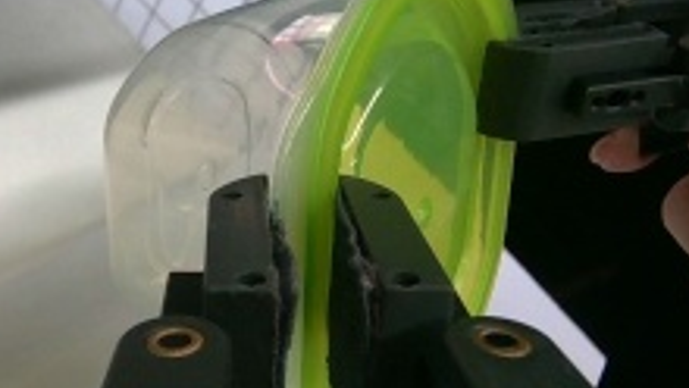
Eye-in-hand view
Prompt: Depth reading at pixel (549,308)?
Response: around 533 mm

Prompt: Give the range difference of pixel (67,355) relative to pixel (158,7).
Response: around -196 mm

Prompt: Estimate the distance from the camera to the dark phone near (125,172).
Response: not in this picture

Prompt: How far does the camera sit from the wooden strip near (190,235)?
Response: not visible

